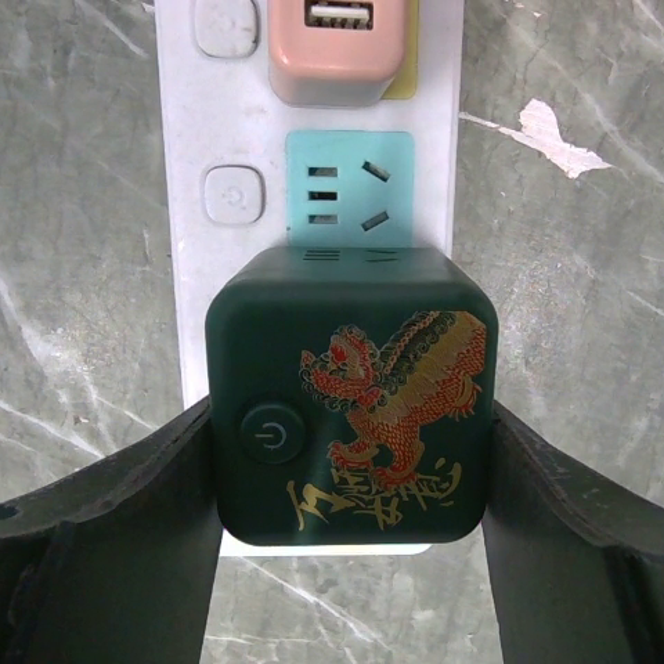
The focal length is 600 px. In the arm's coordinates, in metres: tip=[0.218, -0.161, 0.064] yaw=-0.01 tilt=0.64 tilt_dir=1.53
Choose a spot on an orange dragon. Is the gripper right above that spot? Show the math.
Orange dragon: pixel (394, 386)
Going straight down, the gripper lands at: (358, 405)
Error right in the image ~ 0.008 m
Error up in the image ~ 0.016 m
Image right, in the arm's axes = (cos(yaw), sin(yaw)) = (cos(-0.01), sin(-0.01)) = (1.000, -0.010)
Image up, in the arm's axes = (-sin(yaw), cos(yaw)) = (0.010, 1.000)
Move = error right * image right + error up * image up = 0.008 * (1.000, -0.010) + 0.016 * (0.010, 1.000) = (0.008, 0.016) m
New position = tip + move = (0.218, -0.161) + (0.008, 0.016) = (0.226, -0.145) m
Length of the move = sqrt(0.008**2 + 0.016**2) = 0.018 m
Lined up (within 0.02 m)? 0.018 < 0.02, so yes
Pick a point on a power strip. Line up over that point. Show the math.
Power strip: pixel (231, 123)
Going straight down, the gripper lands at: (358, 405)
Error right in the image ~ -0.034 m
Error up in the image ~ 0.068 m
Image right, in the arm's axes = (cos(yaw), sin(yaw)) = (cos(-0.01), sin(-0.01)) = (1.000, -0.010)
Image up, in the arm's axes = (-sin(yaw), cos(yaw)) = (0.010, 1.000)
Move = error right * image right + error up * image up = -0.034 * (1.000, -0.010) + 0.068 * (0.010, 1.000) = (-0.033, 0.068) m
New position = tip + move = (0.218, -0.161) + (-0.033, 0.068) = (0.185, -0.093) m
Length of the move = sqrt((-0.033)**2 + 0.068**2) = 0.076 m
Already lined up (within 0.02 m)? 0.076 >= 0.02, so no
